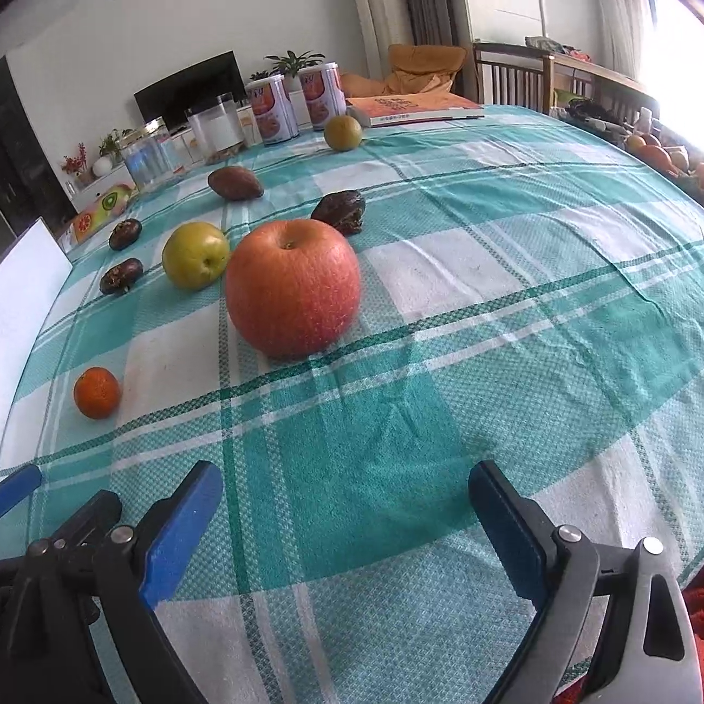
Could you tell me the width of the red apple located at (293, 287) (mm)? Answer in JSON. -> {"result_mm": 63}
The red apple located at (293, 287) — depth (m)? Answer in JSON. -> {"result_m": 0.132}
